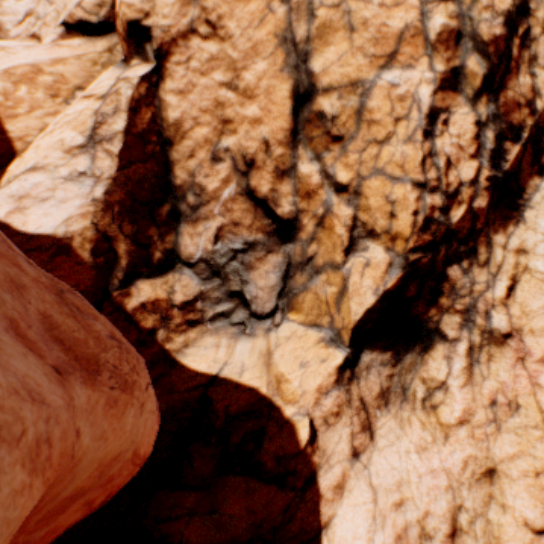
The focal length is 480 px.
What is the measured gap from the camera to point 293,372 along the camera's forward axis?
1548cm

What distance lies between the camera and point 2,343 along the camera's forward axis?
15.5 ft

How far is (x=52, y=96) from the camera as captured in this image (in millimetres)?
20447

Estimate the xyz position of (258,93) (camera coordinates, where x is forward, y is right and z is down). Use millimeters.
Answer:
(16873, -369, -6042)

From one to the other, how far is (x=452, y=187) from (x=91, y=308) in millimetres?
11186

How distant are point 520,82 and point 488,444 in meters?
11.9

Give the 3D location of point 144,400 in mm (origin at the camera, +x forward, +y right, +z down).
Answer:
(8386, -2100, 2188)

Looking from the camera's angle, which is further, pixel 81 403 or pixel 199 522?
pixel 199 522

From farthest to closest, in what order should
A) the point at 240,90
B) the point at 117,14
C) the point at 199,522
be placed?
the point at 117,14 → the point at 240,90 → the point at 199,522

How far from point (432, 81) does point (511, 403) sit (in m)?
10.6

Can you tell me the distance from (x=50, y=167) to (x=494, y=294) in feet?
49.7

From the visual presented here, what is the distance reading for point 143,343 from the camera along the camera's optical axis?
1628 centimetres

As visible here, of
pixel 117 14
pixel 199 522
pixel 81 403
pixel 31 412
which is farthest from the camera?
pixel 117 14

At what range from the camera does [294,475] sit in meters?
13.1

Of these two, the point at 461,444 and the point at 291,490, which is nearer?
the point at 291,490

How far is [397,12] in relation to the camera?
15.0 m

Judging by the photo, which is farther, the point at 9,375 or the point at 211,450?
the point at 211,450

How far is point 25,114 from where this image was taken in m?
19.8

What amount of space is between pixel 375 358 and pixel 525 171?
27.7ft

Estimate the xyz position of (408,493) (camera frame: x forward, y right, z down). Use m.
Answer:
(13.42, 3.97, 6.41)

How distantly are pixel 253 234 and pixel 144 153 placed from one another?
4697 millimetres

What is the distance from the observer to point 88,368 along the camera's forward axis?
22.9 ft

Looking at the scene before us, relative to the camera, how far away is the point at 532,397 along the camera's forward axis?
48.4 ft
